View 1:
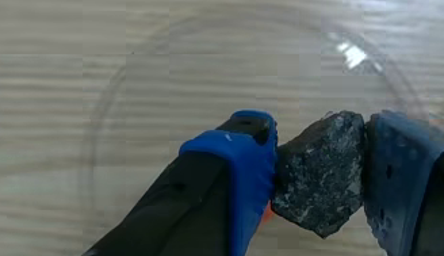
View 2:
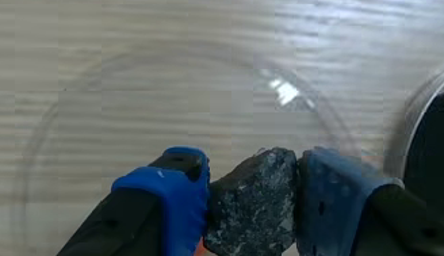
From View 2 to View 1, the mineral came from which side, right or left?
Left
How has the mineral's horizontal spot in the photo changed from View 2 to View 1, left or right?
Right
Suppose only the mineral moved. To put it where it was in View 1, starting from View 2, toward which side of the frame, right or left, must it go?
Right
